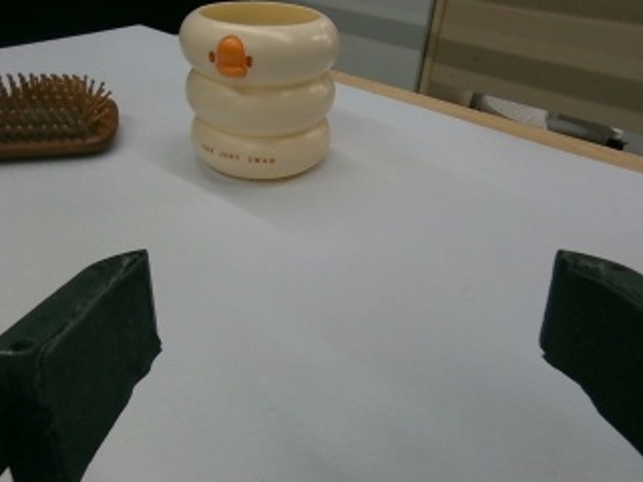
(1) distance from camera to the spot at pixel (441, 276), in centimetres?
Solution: 23.8 centimetres.
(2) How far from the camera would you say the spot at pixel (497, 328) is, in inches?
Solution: 8.3 inches.
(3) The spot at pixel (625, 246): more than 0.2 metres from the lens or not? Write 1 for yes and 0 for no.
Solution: 1
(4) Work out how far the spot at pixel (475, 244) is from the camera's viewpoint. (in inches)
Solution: 10.4 inches.
